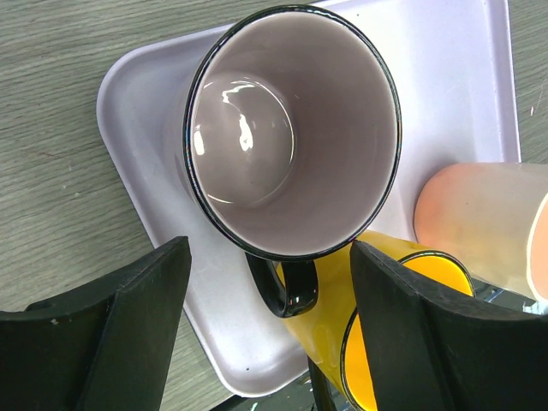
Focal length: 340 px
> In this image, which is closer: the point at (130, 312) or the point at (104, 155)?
the point at (130, 312)
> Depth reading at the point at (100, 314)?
around 7.3 centimeters
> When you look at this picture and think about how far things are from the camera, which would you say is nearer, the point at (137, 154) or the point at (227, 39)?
the point at (227, 39)
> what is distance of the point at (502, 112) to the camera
around 28.8 centimeters
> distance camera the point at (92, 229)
around 17.3 centimeters
